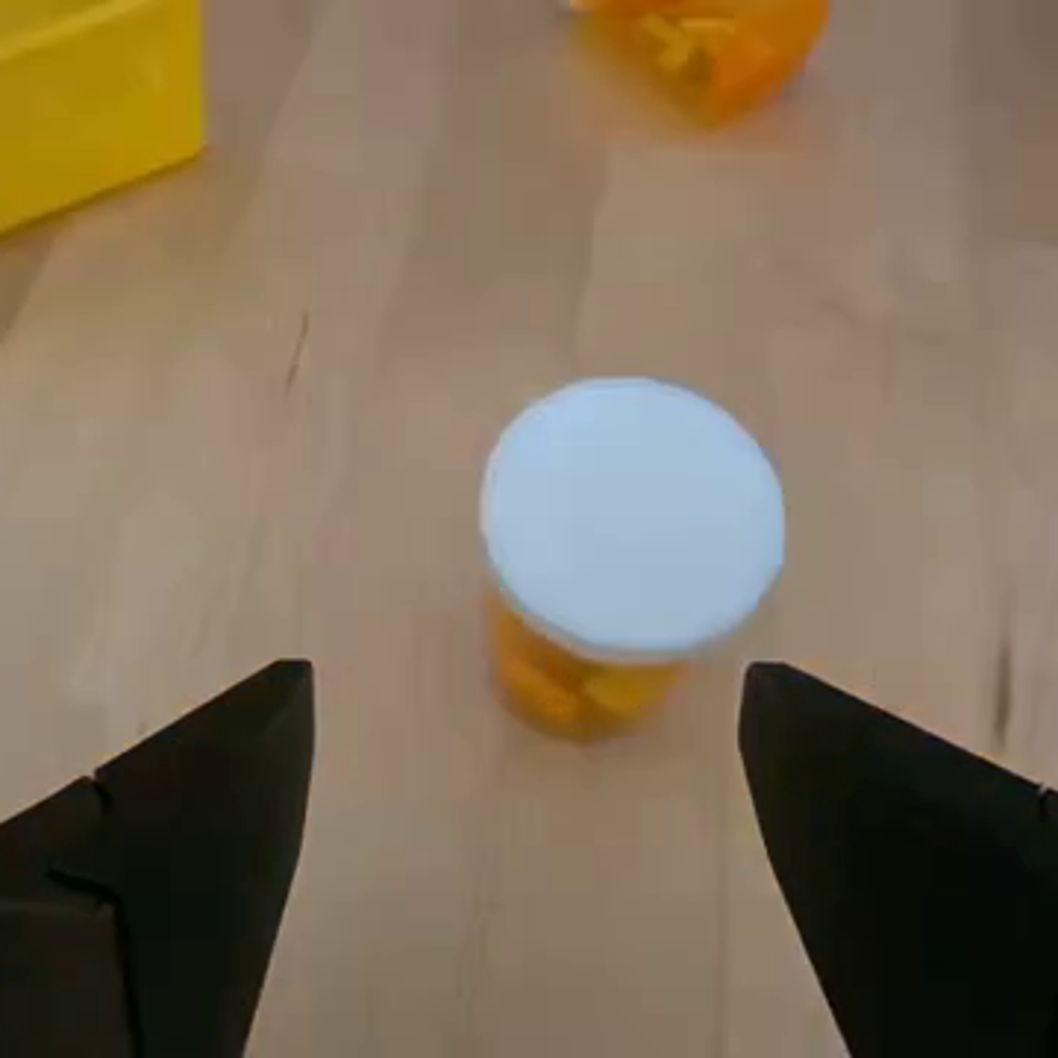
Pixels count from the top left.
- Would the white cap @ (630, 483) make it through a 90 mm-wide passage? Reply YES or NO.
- YES
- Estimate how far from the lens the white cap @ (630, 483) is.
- I'd say 0.14 m.
